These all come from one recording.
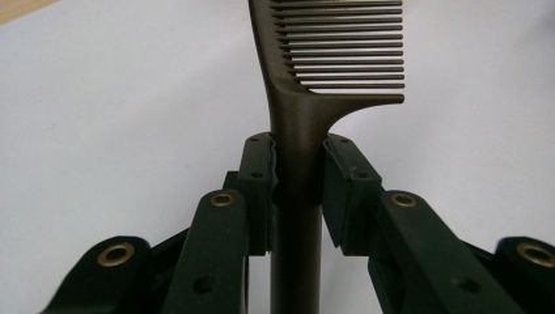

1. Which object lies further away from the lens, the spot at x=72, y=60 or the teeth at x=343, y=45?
The spot at x=72, y=60 is further.
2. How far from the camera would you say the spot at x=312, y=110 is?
I'd say 9.6 cm.
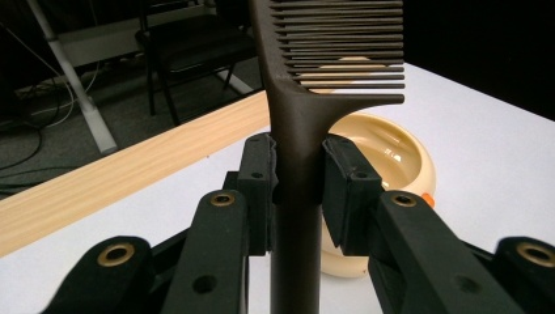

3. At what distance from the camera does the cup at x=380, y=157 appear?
I'd estimate 24.1 cm.
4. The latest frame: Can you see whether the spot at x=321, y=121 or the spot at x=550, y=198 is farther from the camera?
It's the spot at x=550, y=198.
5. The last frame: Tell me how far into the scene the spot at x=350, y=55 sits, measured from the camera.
The camera is 10.0 cm from the spot at x=350, y=55.
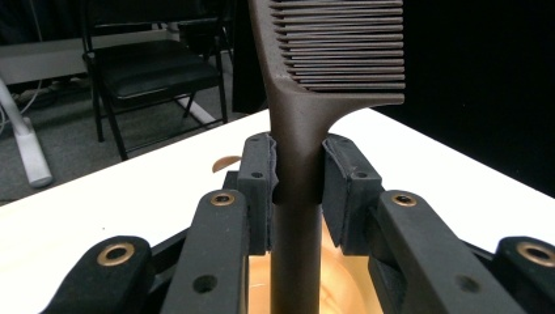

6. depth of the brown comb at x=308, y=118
It's 9.9 cm away.
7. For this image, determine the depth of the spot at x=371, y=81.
10.1 cm, roughly.
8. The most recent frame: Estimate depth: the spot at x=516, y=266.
It's 5.8 cm away.
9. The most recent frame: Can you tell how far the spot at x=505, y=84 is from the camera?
About 76.4 cm.
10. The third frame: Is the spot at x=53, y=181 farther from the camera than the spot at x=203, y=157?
yes
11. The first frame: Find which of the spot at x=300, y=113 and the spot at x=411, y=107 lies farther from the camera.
The spot at x=411, y=107 is farther.
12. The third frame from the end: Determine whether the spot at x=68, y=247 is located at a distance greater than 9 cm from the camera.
yes
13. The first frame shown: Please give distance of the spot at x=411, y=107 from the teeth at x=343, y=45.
That's roughly 13.6 cm.
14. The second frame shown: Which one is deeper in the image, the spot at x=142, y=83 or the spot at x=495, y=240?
The spot at x=142, y=83 is further away.
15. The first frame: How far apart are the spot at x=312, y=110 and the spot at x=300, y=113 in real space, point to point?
They're about 0.4 cm apart.
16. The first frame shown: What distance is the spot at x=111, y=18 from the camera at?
25.3 cm from the camera.
